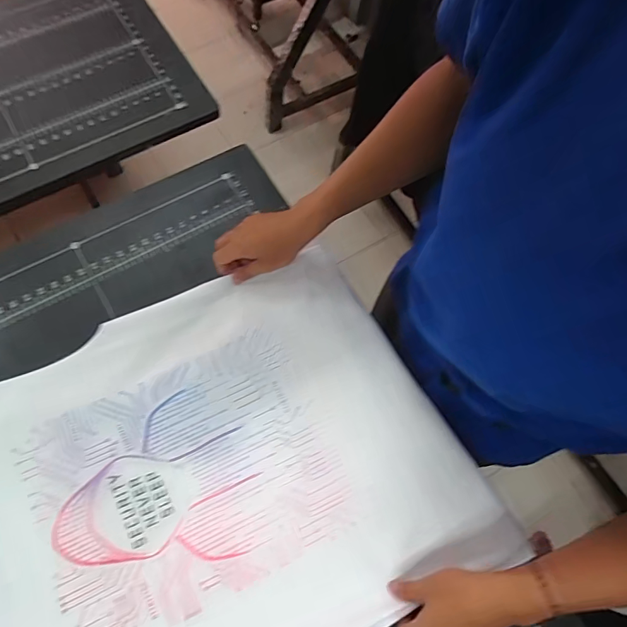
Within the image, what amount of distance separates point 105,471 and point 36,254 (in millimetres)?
333

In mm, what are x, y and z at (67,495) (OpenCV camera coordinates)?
(-295, 218, 432)

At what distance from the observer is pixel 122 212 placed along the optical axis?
604 millimetres

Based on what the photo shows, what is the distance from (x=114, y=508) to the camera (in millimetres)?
440

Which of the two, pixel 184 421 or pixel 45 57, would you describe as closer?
pixel 184 421

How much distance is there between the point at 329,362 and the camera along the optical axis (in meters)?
0.540

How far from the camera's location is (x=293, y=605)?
0.418m

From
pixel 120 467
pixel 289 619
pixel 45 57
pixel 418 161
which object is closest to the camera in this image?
pixel 289 619

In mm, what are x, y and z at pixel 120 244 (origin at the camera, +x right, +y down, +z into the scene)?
(-289, -100, 588)

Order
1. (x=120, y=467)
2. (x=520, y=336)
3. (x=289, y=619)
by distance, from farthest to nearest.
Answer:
(x=120, y=467), (x=289, y=619), (x=520, y=336)

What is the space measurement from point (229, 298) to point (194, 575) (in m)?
0.349

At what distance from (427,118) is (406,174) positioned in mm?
59

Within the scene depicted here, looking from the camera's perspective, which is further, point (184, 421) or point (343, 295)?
point (343, 295)

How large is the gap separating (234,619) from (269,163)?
178.1 cm

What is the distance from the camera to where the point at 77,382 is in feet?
1.581

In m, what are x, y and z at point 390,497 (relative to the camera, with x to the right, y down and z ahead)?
(0.093, 0.230, 0.489)

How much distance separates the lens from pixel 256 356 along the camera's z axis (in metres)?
0.526

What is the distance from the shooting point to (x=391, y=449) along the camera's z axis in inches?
20.18

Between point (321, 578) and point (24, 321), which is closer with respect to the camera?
point (321, 578)

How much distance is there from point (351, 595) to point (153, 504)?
0.838 ft

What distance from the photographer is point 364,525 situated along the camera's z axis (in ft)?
1.547

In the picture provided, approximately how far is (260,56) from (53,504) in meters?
1.953

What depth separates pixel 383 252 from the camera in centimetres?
178.1
